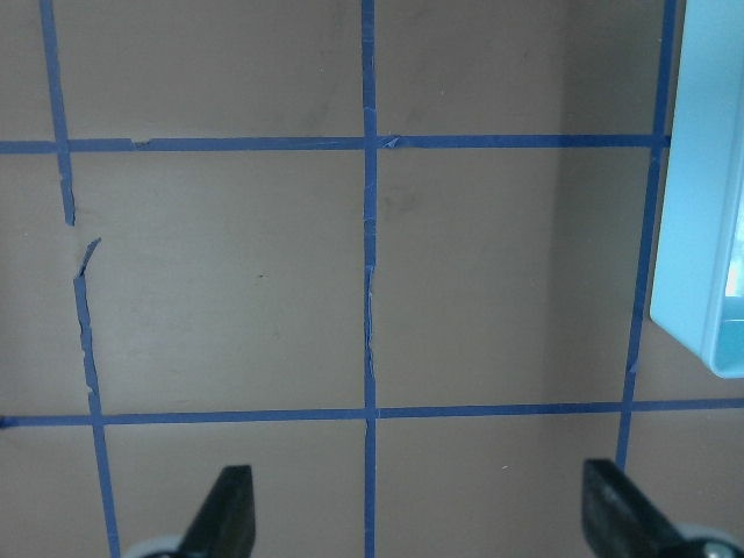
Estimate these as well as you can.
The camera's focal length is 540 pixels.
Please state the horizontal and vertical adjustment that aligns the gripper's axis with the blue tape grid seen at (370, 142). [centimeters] Move the gripper 1.6 centimeters left and 13.7 centimeters up.
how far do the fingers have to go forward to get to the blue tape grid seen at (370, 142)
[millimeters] Something like 294 millimeters.
